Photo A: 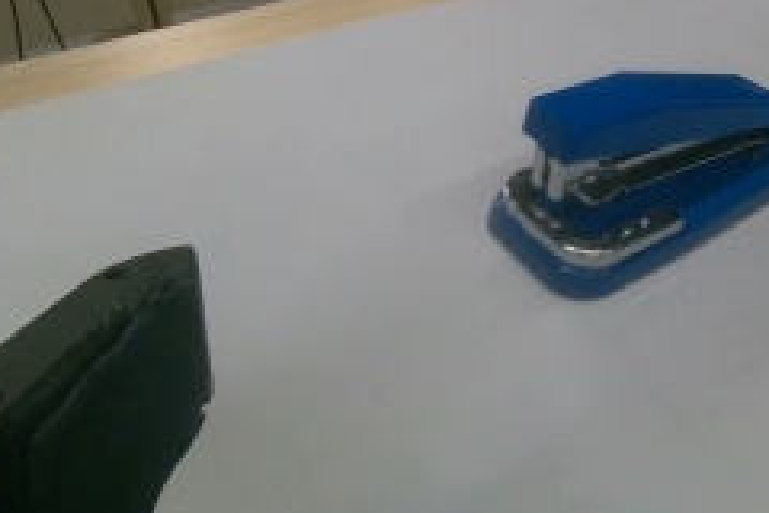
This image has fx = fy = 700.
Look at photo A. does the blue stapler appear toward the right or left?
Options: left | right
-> right
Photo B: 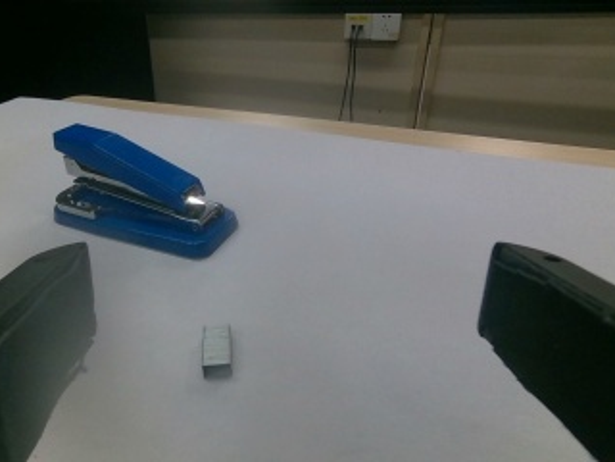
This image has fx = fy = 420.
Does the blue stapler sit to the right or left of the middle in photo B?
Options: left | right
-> left
